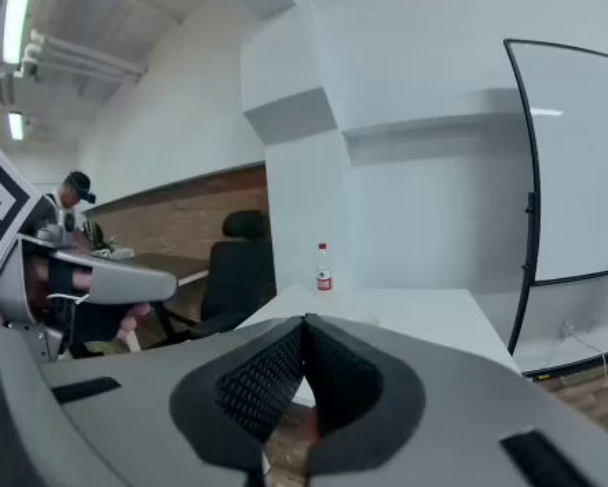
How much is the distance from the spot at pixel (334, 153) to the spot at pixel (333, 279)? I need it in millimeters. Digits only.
521
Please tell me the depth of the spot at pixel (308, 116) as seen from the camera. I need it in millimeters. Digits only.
725
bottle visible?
Yes
